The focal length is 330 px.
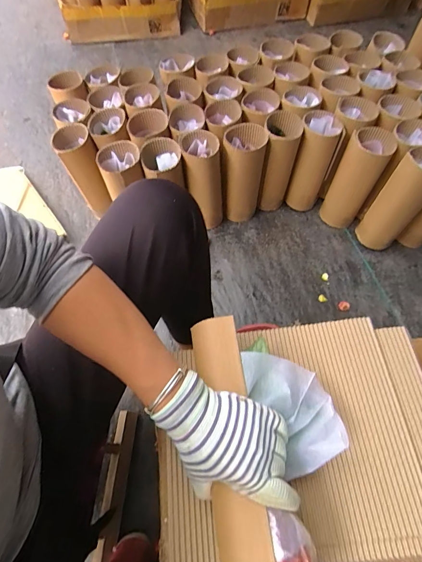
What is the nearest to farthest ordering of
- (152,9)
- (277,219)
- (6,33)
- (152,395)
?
1. (152,395)
2. (277,219)
3. (152,9)
4. (6,33)

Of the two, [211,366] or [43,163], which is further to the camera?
[43,163]

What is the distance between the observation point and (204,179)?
741 mm

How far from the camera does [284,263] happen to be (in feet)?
2.83

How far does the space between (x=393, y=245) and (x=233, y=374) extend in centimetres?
69.7

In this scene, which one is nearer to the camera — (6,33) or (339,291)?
(339,291)

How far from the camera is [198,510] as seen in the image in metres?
0.38

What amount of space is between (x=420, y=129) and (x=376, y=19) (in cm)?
101.1

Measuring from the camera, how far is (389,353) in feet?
1.48

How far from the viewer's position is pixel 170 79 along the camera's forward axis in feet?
2.78

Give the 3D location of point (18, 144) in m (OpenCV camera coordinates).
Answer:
(-0.635, -0.448, 1.084)

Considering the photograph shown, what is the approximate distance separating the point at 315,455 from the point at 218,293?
0.51m

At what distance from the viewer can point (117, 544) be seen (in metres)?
0.57

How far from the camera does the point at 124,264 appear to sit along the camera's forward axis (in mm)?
415

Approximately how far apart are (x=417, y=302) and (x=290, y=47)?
0.73m

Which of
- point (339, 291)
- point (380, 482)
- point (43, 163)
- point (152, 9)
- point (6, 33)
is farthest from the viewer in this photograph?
point (6, 33)

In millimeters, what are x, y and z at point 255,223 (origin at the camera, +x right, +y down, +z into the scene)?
(125, -161, 925)

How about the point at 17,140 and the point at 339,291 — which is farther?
the point at 17,140

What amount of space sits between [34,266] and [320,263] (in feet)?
2.36

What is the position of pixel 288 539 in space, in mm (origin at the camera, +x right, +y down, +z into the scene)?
(70, 232, 296)

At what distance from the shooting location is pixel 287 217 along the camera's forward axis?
3.046 feet

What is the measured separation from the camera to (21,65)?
1.31m

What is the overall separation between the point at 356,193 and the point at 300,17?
1.02 metres
